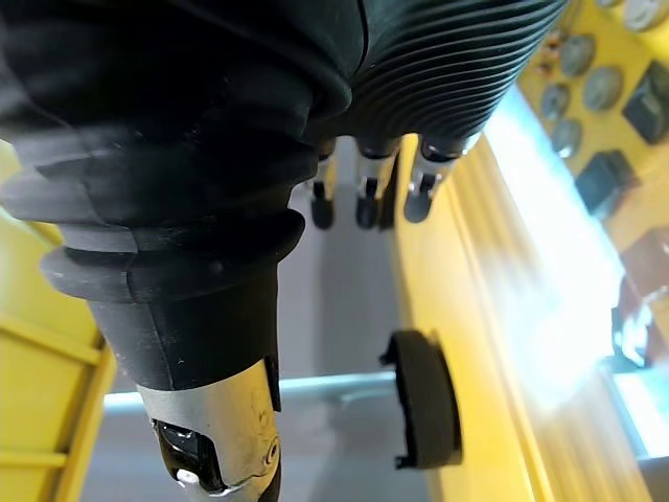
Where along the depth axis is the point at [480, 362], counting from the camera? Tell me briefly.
Somewhere near 8.3 in.
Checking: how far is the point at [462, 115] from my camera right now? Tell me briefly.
Close to 4.0 in.
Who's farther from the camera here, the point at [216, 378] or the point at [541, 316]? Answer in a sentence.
The point at [541, 316] is deeper.
